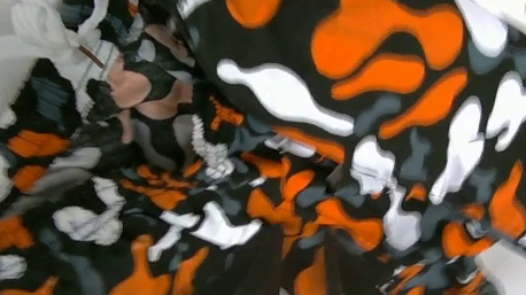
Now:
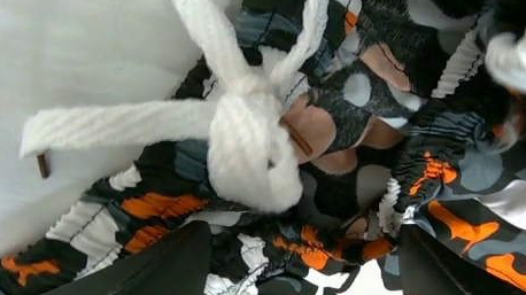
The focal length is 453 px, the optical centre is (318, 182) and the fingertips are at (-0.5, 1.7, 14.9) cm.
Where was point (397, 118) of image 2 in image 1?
[181, 72]
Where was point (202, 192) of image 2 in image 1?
[61, 131]
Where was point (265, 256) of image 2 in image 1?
[120, 195]
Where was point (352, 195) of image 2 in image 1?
[173, 138]
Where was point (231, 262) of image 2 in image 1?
[90, 198]
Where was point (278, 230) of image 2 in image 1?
[122, 174]
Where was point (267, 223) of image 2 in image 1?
[112, 168]
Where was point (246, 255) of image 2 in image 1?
[101, 193]
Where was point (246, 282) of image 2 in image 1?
[106, 216]
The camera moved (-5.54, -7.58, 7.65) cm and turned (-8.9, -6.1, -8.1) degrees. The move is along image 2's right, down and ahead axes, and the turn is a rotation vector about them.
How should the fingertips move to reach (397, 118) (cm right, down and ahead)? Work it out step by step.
In image 1: (181, 72)
Lens distortion: small
Corrected for the turn = (181, 72) rotated by (8.9, 6.1, 8.1) degrees = (248, -18)
Disparity in x = 248 − 397 = -149 px
Pixels from centre = 248 − 318 = -70 px
Depth = (focal length × move right − pixels from centre × move ahead) / disparity = (453 × (-5.54) − (-70) × 7.65) / (-149) = (-2509.62 − (-535.5)) / (-149) = -1974.12 / (-149) = 13.2 cm
Right of the camera = (x − centre x) × depth / focal length = (397 − 318) × 13.2 / 453 = 2.3 cm
Down from the camera = (y − centre y) × depth / focal length = (118 − 182) × 13.2 / 453 = -1.9 cm
From the fingertips = (right, down, depth) − fingertips = (2.3, -1.9, 13.2) − (-0.5, 1.7, 14.9) = (2.8, -3.6, -1.7) cm
Would closing now pinch that exact spot? no
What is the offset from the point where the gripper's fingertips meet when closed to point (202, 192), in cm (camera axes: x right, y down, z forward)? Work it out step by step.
In image 1: (61, 131)
Lens distortion: small
Corrected for the turn = (61, 131) rotated by (8.9, 6.1, 8.1) degrees = (128, 30)
Disparity in y = 30 − 192 = -162 px
Pixels from centre = 30 − 182 = -152 px
Depth = (focal length × move down − pixels from centre × move ahead) / disparity = (453 × (-7.58) − (-152) × 7.65) / (-162) = (-3433.74 − (-1162.8)) / (-162) = -2270.94 / (-162) = 14.0 cm
Right of the camera = (x − centre x) × depth / focal length = (202 − 318) × 14.0 / 453 = -3.6 cm
Down from the camera = (y − centre y) × depth / focal length = (192 − 182) × 14.0 / 453 = 0.3 cm
From the fingertips = (right, down, depth) − fingertips = (-3.6, 0.3, 14.0) − (-0.5, 1.7, 14.9) = (-3.1, -1.4, -0.9) cm
Would closing now pinch that exact spot? maybe
